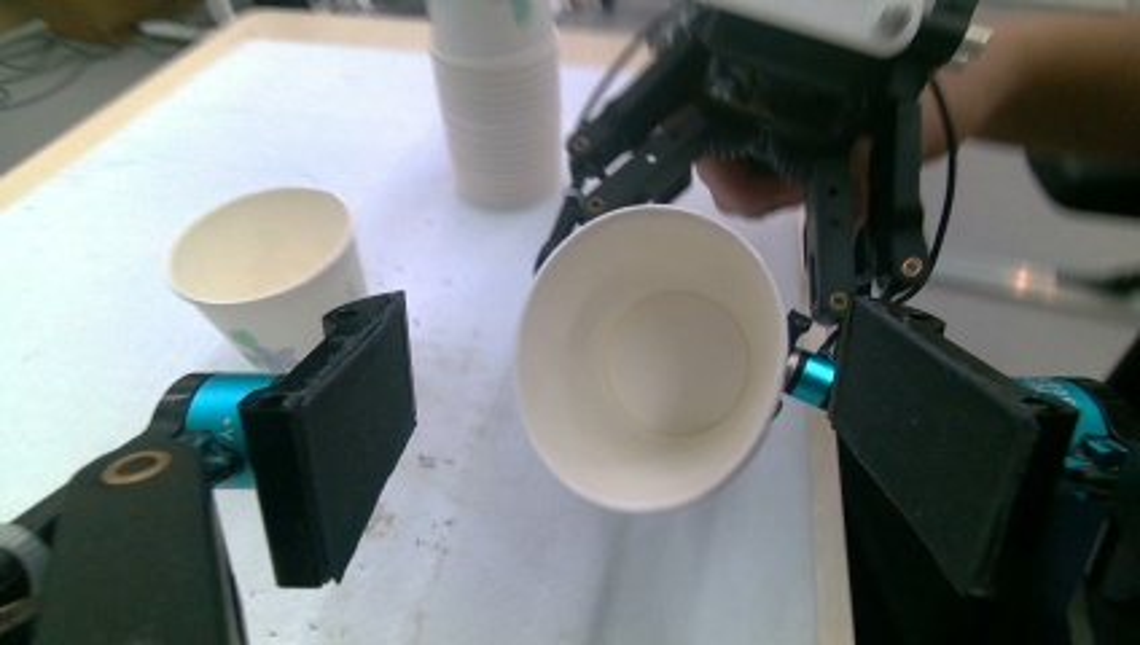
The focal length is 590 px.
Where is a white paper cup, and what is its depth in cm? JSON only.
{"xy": [262, 262], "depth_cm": 26.3}
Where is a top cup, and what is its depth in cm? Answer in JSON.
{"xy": [479, 28], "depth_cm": 29.2}
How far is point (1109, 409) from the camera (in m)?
0.070
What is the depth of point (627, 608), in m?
0.216
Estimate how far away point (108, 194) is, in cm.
39.0
